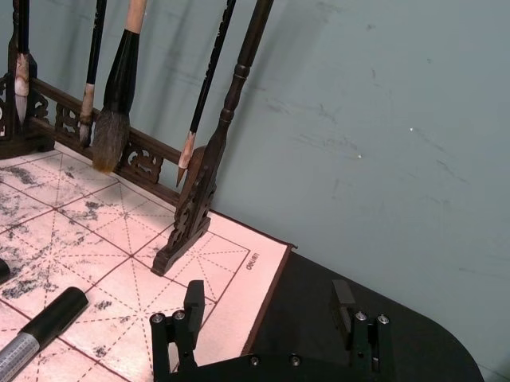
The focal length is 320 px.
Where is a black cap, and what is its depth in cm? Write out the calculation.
Pixel: (60, 313)
Endpoints: (47, 306), (66, 328)
Apparent size = sqrt((66 - 47)^2 + (328 - 306)^2) = 29 px
Real size ≈ 2.1 cm
Distance from the camera = focal length * real size / apparent size = 320 * 2.1 / 29 = 23.2 cm
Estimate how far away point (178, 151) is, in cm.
31.2
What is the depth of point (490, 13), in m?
0.294
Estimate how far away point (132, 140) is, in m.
0.320
